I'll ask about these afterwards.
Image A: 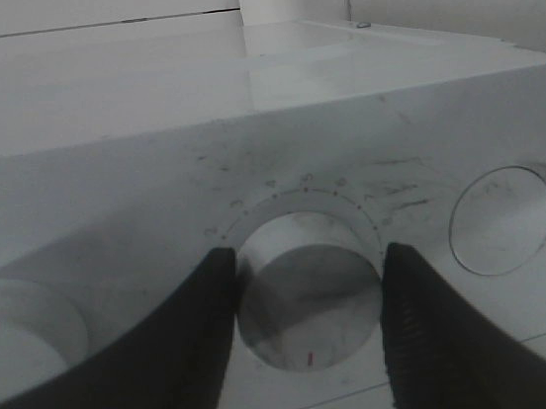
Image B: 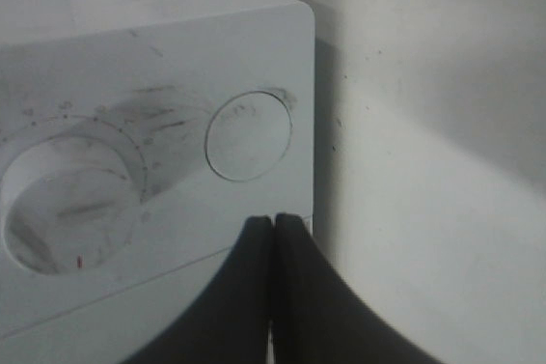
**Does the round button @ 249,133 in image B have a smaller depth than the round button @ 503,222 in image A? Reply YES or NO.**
NO.

